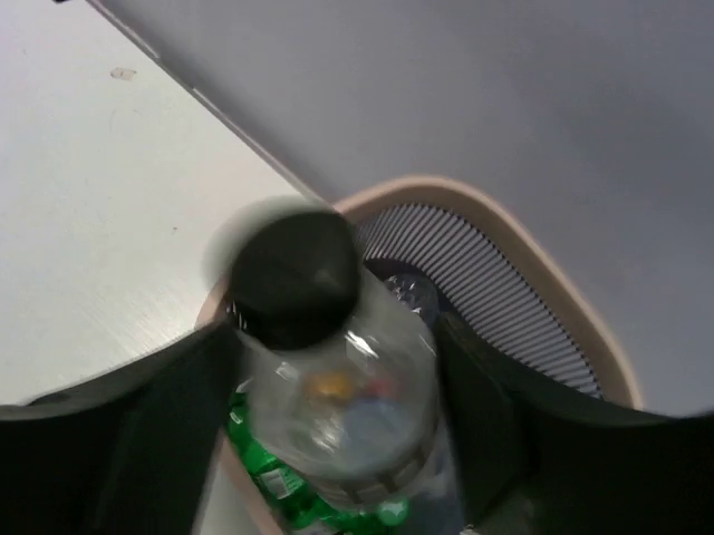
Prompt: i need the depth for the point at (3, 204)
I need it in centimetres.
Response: In this image, the depth of the point at (3, 204) is roughly 50.5 cm.

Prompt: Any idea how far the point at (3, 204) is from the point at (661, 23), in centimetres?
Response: Taking depth into account, the point at (3, 204) and the point at (661, 23) are 66.2 cm apart.

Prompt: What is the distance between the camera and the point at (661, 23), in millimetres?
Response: From the lens, the point at (661, 23) is about 296 mm away.

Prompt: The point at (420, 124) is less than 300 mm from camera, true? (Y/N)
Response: N.

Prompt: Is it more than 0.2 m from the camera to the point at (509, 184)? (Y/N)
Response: Y.

